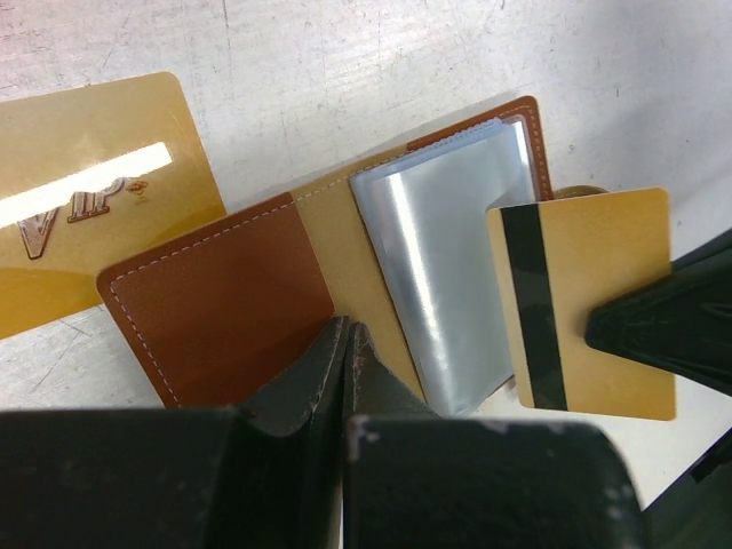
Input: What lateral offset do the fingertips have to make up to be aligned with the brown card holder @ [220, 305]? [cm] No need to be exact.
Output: 4 centimetres left
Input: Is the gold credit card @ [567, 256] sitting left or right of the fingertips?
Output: right
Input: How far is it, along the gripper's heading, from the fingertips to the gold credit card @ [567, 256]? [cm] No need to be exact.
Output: 2 centimetres
